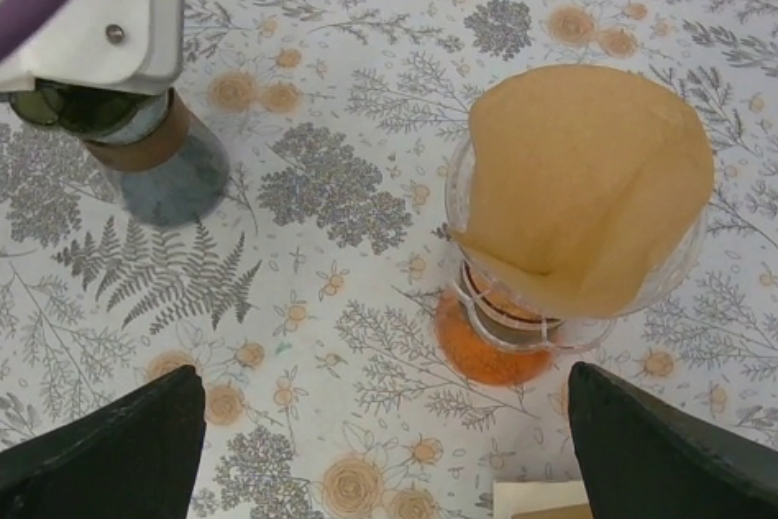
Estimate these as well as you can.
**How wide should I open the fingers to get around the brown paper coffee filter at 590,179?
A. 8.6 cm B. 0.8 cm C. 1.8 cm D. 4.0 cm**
A. 8.6 cm

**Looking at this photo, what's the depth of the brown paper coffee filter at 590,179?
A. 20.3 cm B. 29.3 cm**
B. 29.3 cm

